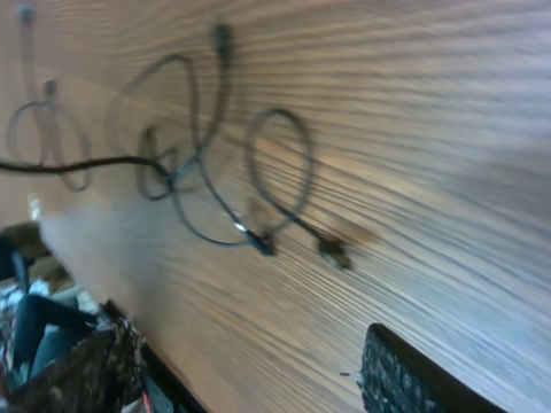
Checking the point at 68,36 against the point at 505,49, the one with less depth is the point at 505,49.
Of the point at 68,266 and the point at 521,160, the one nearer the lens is the point at 521,160.
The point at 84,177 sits 0.578 meters from the camera.
